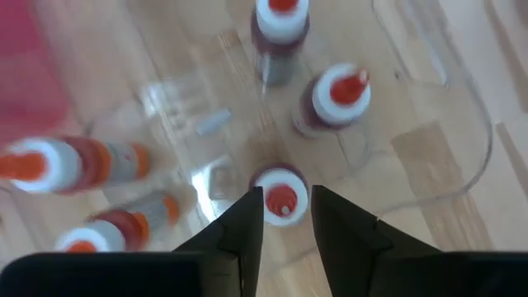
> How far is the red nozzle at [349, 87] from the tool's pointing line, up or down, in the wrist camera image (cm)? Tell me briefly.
Around 4.1 cm up, I think.
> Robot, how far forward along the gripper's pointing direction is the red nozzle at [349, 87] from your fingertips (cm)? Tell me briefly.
Still 3.4 cm.
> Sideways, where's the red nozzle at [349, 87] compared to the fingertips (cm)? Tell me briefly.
Around 3.0 cm right.
